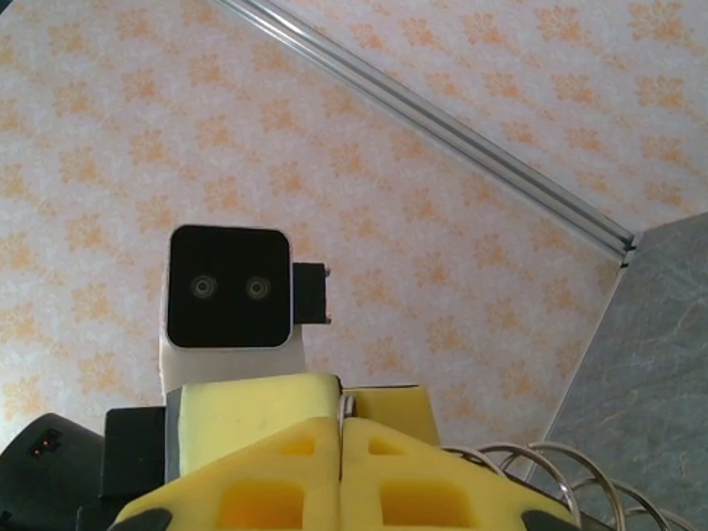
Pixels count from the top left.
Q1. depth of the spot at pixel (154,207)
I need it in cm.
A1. I'd say 77.4 cm.

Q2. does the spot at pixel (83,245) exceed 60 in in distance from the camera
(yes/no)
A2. No.

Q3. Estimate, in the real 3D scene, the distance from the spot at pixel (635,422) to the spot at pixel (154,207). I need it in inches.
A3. They're about 25.1 in apart.

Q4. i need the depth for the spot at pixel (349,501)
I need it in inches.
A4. The camera is 2.7 in from the spot at pixel (349,501).

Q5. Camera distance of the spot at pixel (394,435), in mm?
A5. Approximately 85 mm.

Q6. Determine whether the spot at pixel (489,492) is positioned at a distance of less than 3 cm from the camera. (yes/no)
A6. No.

